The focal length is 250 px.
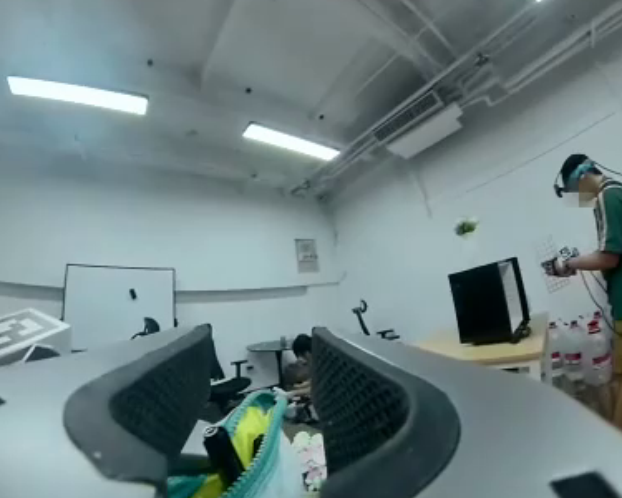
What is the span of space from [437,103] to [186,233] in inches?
134.91

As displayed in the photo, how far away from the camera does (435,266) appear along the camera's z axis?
10.850 ft

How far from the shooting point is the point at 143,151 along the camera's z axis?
2.58m

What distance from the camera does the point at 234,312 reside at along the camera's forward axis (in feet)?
10.79

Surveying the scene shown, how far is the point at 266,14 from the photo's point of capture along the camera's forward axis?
1.62 metres

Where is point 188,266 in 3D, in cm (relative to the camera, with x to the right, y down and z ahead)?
(-156.7, 26.1, 299.4)

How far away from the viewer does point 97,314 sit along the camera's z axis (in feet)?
6.75

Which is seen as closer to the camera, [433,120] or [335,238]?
[433,120]

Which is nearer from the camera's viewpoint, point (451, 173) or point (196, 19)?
point (196, 19)

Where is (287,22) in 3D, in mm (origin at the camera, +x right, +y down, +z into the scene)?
(-119, -2061, 1746)

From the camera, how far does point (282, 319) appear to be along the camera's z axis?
12.255ft

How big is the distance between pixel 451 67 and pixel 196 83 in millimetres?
2644

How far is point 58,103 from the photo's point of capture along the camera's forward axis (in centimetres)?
163.3

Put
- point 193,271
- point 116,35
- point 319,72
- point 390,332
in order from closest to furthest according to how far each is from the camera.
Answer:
point 116,35
point 319,72
point 193,271
point 390,332

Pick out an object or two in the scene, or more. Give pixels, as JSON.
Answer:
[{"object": "pen", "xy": [223, 450]}]

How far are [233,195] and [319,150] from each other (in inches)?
62.21

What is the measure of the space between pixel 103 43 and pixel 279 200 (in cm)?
329.8

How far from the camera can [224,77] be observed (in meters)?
2.16
